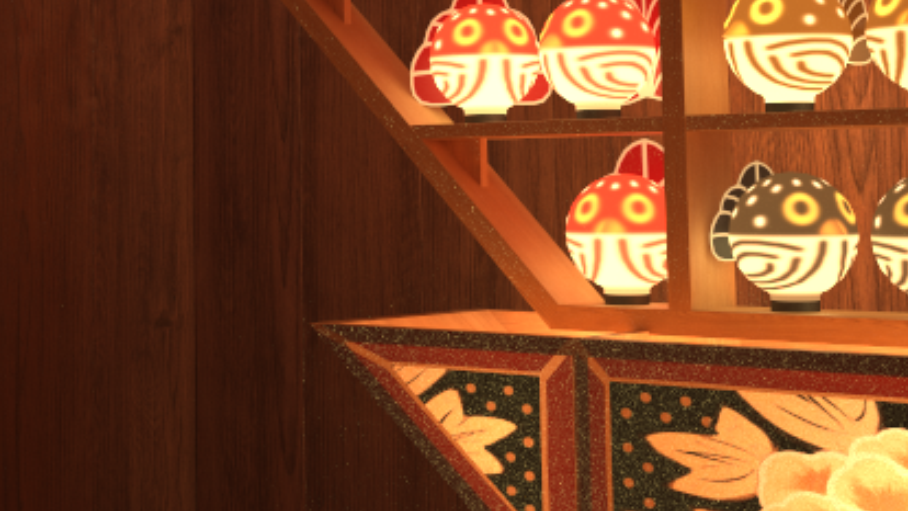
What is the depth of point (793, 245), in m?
2.083
